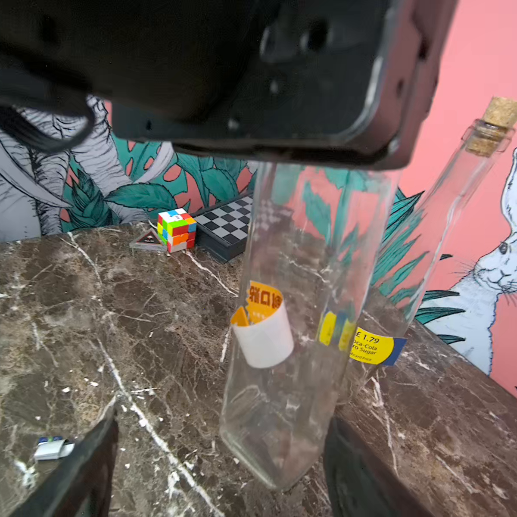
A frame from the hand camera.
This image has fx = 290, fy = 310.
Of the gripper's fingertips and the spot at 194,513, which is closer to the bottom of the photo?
The spot at 194,513
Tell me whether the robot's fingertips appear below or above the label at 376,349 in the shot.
Below
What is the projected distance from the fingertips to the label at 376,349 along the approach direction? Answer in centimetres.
17.8 centimetres
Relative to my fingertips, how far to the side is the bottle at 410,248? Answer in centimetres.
Right: 17.8 centimetres
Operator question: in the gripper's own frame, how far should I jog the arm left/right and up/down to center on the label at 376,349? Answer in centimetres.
Right: 16.5 centimetres, down: 12.3 centimetres
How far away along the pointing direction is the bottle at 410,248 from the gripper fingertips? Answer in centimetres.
18.8 centimetres
